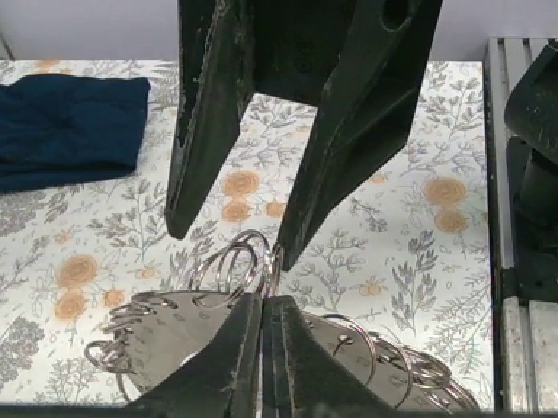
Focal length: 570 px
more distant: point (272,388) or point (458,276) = point (458,276)
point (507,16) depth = 71.5 cm
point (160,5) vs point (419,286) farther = point (160,5)
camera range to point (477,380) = 40.1 cm
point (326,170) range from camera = 17.0 cm
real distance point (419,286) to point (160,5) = 55.4 cm
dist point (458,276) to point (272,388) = 41.3 cm
